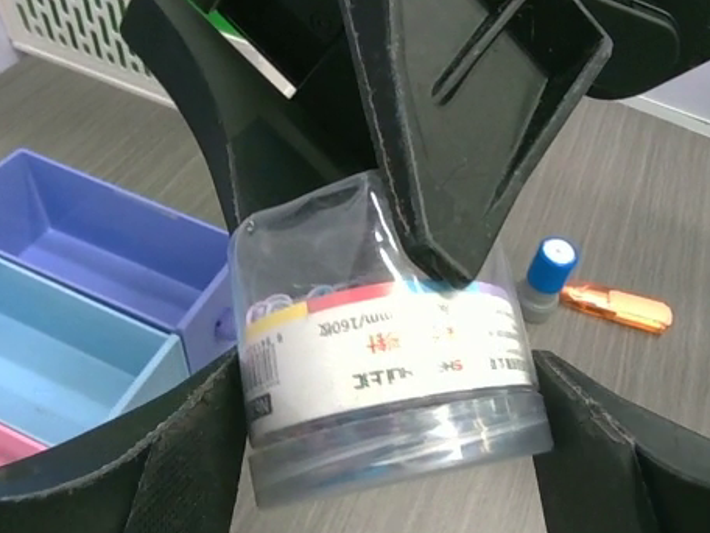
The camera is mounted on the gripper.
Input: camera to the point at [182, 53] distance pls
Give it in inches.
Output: 7.0 in
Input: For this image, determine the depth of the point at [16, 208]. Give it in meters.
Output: 0.413 m
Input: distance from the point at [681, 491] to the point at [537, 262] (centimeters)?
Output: 34.3 cm
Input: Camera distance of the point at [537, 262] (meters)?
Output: 0.400 m
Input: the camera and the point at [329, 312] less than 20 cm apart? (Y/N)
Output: Y
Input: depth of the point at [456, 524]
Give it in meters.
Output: 0.341 m
